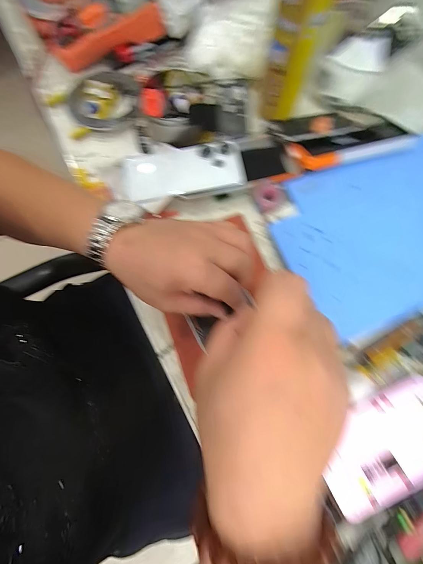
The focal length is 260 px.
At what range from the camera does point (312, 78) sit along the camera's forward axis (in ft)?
1.279

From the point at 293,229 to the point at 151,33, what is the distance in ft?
1.349

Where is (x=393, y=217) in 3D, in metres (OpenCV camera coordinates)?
(0.246, -0.089, 0.341)

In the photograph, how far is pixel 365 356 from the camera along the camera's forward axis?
305 millimetres

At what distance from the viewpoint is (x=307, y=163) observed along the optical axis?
0.345m

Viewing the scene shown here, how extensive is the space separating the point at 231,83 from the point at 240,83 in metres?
0.012

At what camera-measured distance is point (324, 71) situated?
385 millimetres

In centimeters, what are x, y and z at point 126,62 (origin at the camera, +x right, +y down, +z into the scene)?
(-14.5, -37.4, 43.1)

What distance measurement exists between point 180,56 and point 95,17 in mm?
133

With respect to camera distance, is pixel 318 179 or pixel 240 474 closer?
pixel 240 474

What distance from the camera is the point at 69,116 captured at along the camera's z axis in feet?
1.342

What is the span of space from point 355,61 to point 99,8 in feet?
1.312

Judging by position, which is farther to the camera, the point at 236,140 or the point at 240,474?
the point at 236,140

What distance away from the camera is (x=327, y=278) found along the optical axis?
12.70 inches

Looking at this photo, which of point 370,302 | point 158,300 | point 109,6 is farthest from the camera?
point 109,6

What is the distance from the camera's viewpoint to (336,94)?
0.398m

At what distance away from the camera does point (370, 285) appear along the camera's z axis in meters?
0.324

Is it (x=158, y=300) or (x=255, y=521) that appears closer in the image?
(x=255, y=521)

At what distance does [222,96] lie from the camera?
0.360m

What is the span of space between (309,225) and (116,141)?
315 mm

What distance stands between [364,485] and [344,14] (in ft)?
2.068

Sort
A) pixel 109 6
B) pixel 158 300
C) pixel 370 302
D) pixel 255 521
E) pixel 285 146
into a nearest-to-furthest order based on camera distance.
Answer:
pixel 255 521, pixel 158 300, pixel 370 302, pixel 285 146, pixel 109 6

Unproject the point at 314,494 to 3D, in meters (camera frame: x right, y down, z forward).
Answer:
(0.055, 0.113, 0.141)
